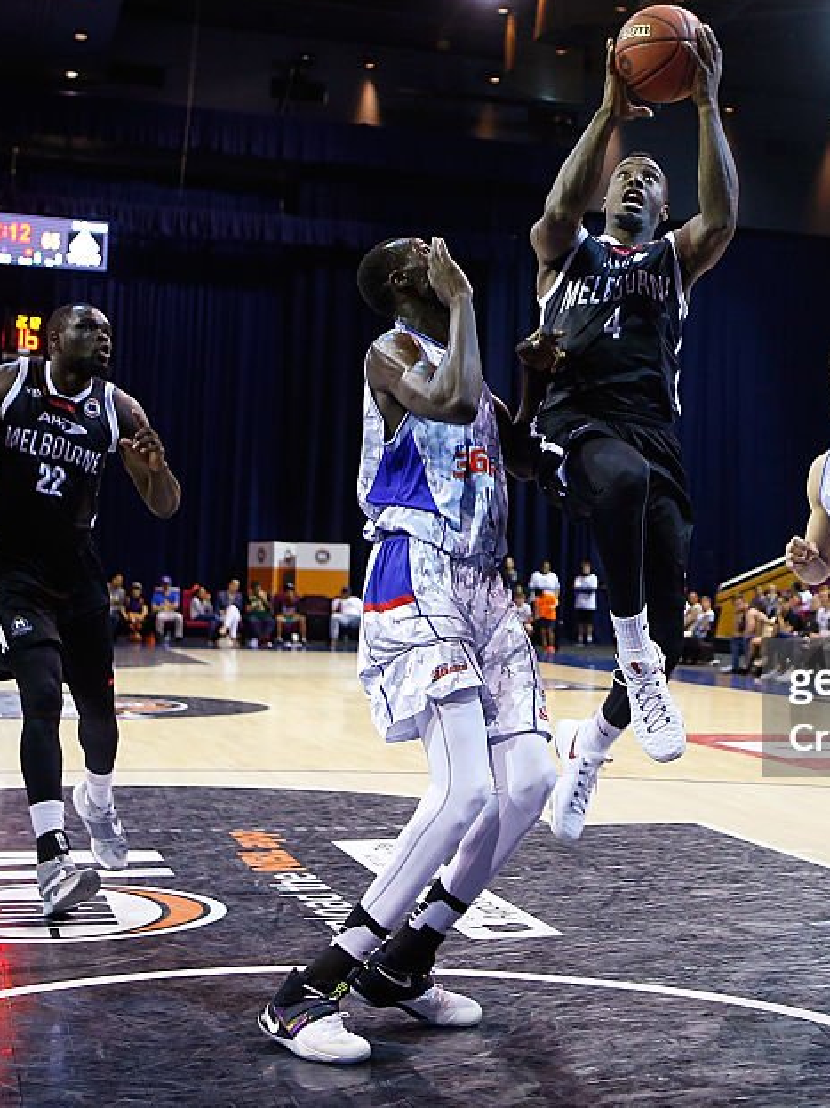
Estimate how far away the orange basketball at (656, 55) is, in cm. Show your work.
Edge pixels: (656, 4), (656, 105)
Physical size ≈ 27.8 cm
Apparent size = 105 − 4 = 101 px
Focal length ≈ 1520 px
Depth = focal length × physical size / apparent size = 1520 × 27.8 / 101 = 418.4 cm
